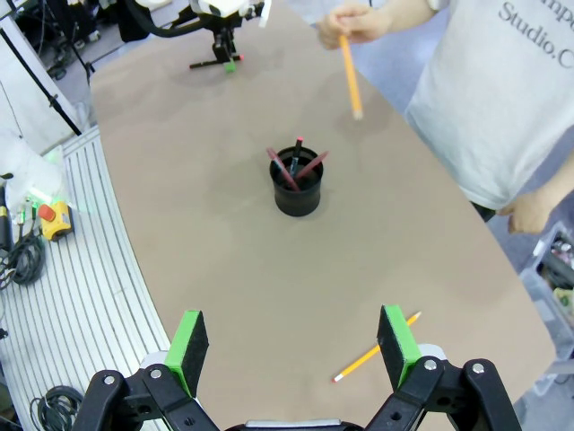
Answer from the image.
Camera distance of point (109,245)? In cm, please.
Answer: 71.1 cm
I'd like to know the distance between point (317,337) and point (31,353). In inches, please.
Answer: 29.1 in
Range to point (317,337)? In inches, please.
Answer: 19.6 in
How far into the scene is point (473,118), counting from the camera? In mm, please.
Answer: 551 mm
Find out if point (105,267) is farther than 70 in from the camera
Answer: No
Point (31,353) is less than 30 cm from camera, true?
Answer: No
